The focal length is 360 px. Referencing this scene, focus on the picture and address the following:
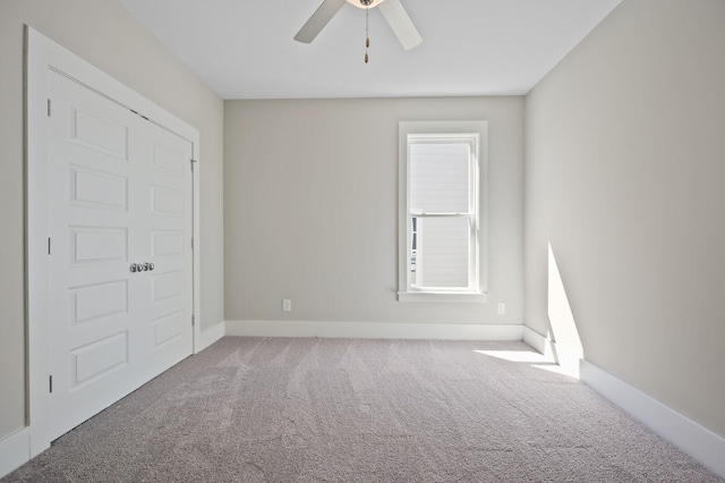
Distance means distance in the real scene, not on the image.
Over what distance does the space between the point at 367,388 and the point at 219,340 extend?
6.65 ft

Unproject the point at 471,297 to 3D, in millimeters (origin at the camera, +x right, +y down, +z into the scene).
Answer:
(1218, 625, 4031)

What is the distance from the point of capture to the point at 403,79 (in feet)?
11.8

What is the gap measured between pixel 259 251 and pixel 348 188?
1242 mm

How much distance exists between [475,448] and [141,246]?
8.49 ft

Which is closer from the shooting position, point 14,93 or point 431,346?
point 14,93

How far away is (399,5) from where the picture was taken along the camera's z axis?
2.07 m

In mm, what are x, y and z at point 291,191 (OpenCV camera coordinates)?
(-809, -576, 4133)

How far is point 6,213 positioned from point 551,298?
3927mm

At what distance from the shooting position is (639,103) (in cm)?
226

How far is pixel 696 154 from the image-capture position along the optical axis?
1.86 meters

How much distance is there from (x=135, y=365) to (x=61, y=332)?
735 mm

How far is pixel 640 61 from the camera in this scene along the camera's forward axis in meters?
2.26

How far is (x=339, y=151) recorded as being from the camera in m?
4.10

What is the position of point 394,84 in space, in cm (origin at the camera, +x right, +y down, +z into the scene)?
(33, -161, 371)

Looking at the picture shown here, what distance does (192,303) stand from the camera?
11.3ft

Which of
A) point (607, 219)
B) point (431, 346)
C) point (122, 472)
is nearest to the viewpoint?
point (122, 472)

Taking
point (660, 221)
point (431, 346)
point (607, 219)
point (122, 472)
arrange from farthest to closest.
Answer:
point (431, 346) > point (607, 219) > point (660, 221) > point (122, 472)

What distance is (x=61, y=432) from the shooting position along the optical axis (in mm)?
2014

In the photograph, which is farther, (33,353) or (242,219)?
(242,219)

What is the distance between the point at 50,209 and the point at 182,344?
1.76 meters

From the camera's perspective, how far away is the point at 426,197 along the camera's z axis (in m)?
4.13

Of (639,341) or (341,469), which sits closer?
(341,469)
